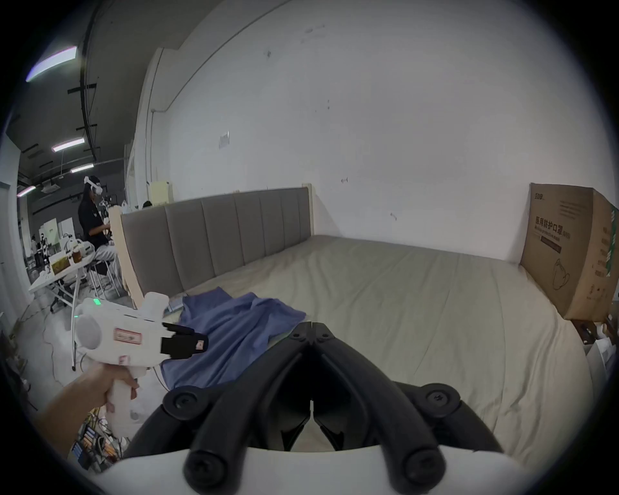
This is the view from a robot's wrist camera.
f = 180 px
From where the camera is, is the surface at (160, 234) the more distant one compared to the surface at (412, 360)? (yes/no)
Yes

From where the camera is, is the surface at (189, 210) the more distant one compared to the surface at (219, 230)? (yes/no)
No

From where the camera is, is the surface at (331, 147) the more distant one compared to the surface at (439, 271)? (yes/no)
Yes

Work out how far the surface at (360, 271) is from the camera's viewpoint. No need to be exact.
29 inches

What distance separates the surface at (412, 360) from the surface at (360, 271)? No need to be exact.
18 inches

